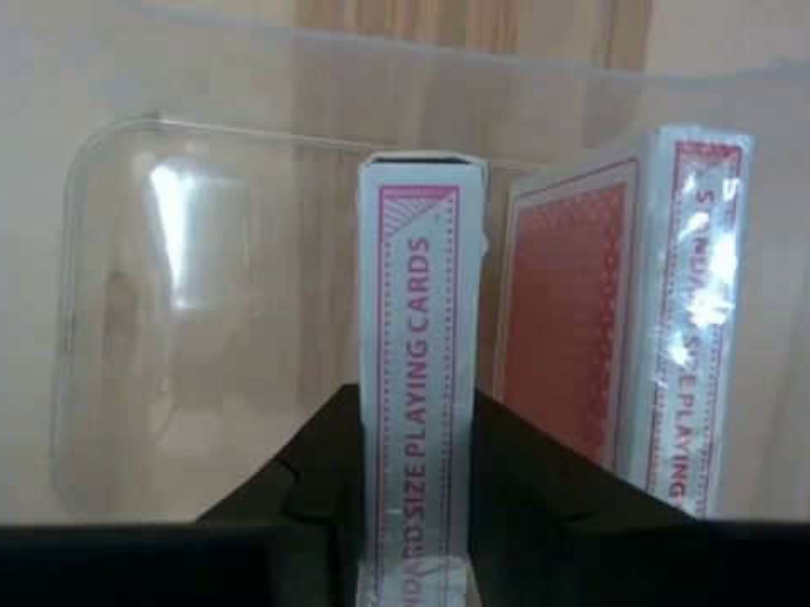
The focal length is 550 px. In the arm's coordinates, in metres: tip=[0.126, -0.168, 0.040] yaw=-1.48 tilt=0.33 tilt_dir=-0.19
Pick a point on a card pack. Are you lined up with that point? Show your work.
Card pack: at (412, 371)
Going straight down, the gripper lands at: (411, 404)
Gap right in the image ≈ -0.004 m
Gap up in the image ≈ 0.010 m
Image right, in the arm's axes = (cos(yaw), sin(yaw)) = (cos(-1.48), sin(-1.48)) = (0.091, -0.996)
Image up, in the arm's axes = (-sin(yaw), cos(yaw)) = (0.996, 0.091)
Move = gap right × image right + gap up × image up = -0.004 × (0.091, -0.996) + 0.010 × (0.996, 0.091) = (0.010, 0.005) m
Target = tip + move = (0.126, -0.168) + (0.010, 0.005) = (0.136, -0.163) m
Distance to move = √(0.010² + 0.005²) = 0.011 m
Lined up (within 0.02 m)? 0.011 < 0.02, so yes
